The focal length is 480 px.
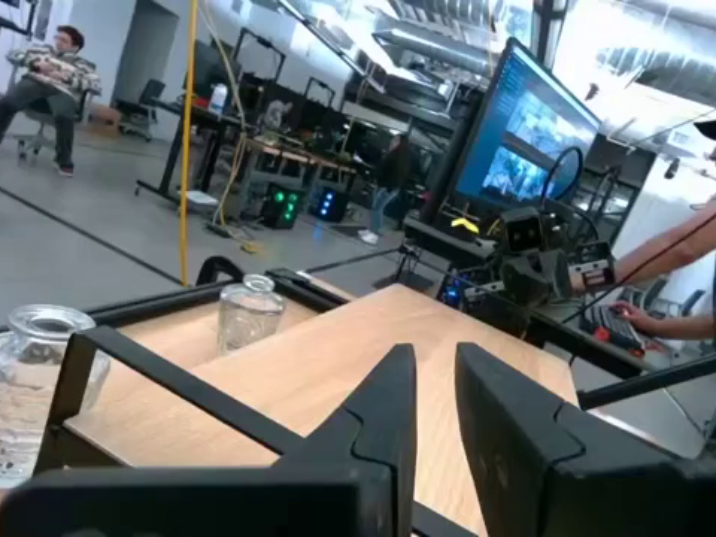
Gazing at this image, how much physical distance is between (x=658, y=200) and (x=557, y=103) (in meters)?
3.231

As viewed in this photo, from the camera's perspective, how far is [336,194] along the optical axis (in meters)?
5.108

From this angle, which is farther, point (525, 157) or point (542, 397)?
point (525, 157)

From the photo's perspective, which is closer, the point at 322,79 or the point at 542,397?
the point at 542,397

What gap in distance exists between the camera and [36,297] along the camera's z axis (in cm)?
218.4

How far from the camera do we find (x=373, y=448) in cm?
6.1

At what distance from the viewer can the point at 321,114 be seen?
4807mm

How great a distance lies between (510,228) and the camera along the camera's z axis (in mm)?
586

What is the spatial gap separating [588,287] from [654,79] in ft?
12.883

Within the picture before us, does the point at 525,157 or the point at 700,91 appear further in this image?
the point at 700,91

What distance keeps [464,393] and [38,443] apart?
30.5 cm

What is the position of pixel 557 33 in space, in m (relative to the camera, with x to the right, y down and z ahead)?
(1.368, -1.614, 3.231)

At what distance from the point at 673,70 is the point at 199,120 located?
3652mm

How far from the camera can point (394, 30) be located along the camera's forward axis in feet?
15.344

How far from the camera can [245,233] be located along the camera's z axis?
4.226 metres

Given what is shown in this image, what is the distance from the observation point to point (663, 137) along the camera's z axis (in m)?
3.905

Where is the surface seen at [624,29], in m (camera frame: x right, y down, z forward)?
(2.037, -1.833, 3.561)

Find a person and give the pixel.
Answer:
[48,81]
